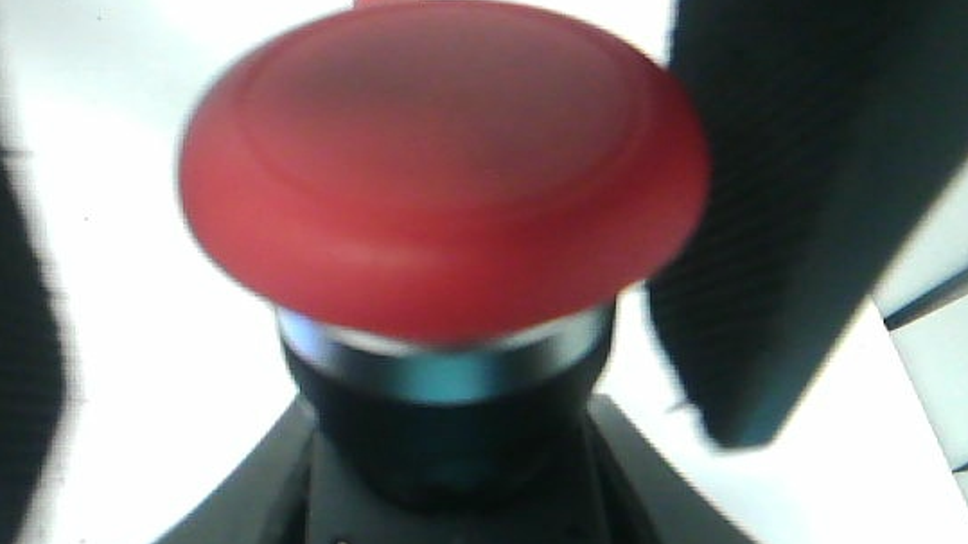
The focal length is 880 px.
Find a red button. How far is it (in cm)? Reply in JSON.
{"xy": [439, 171], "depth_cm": 6.0}
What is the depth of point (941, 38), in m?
0.061
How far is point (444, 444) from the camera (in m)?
0.072
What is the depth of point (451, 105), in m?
0.066
